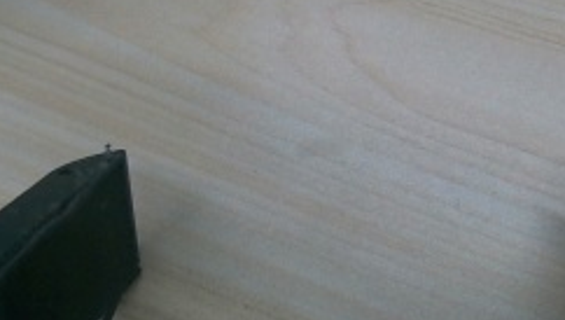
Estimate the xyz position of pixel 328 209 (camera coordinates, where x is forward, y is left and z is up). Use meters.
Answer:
(0.103, -0.009, -0.010)

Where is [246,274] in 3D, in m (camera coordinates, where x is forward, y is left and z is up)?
(0.099, 0.007, -0.022)

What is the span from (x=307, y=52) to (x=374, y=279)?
0.180 feet

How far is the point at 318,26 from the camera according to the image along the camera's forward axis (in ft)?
0.404

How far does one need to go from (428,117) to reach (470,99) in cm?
1.1

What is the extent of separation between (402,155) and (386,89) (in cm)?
1.7

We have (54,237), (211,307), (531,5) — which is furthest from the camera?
(531,5)

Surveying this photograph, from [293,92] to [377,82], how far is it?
19 millimetres

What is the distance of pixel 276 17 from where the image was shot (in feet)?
0.411

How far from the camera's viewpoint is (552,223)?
0.098 meters

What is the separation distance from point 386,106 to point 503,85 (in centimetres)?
2.8

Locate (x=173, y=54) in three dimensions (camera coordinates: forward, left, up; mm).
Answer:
(123, 26, 25)

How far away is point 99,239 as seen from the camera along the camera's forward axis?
0.074m

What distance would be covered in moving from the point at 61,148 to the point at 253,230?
0.153 feet

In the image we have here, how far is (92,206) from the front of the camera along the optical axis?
0.072m

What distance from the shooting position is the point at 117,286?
8.2 centimetres

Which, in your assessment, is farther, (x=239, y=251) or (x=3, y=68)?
(x=3, y=68)

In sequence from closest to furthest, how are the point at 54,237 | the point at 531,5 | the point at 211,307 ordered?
1. the point at 54,237
2. the point at 211,307
3. the point at 531,5

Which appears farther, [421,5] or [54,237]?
[421,5]

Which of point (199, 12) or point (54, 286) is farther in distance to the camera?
point (199, 12)

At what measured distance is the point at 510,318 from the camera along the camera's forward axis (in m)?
0.091

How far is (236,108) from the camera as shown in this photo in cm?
11.5

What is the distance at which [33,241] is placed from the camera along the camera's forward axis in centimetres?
6.1
